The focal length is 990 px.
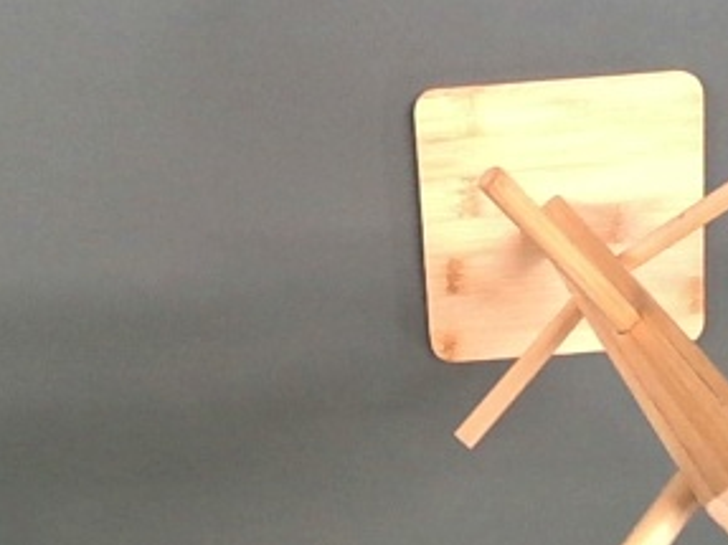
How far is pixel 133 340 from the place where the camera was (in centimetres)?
59.6

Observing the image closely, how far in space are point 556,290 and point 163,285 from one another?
23.2 centimetres

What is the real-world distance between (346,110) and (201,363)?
17.7 centimetres

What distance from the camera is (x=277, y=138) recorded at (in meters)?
0.565

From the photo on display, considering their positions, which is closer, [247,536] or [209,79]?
[209,79]

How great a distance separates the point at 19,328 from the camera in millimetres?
595

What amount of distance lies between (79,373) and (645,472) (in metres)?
0.354

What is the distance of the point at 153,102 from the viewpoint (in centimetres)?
56.1

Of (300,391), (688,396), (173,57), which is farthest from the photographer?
(300,391)

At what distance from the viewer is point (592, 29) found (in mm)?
548

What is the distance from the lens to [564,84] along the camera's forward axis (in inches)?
21.43

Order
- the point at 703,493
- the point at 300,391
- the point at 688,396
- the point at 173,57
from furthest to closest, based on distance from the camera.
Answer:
the point at 300,391
the point at 173,57
the point at 688,396
the point at 703,493

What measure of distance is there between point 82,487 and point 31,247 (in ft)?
0.512

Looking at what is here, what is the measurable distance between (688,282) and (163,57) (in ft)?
1.087

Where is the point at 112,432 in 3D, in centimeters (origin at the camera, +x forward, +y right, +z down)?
(61.0, -15.5, 9.8)

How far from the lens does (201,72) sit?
556 mm

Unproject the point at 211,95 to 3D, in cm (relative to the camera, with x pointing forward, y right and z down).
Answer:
(55.9, -8.7, -10.2)

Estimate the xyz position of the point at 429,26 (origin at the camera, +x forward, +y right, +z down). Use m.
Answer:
(0.548, 0.037, -0.139)

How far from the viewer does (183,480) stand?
61.7 centimetres

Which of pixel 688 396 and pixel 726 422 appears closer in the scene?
pixel 726 422

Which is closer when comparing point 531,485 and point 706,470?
point 706,470

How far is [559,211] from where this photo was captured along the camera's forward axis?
1.809ft

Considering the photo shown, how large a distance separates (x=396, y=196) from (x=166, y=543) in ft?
0.874
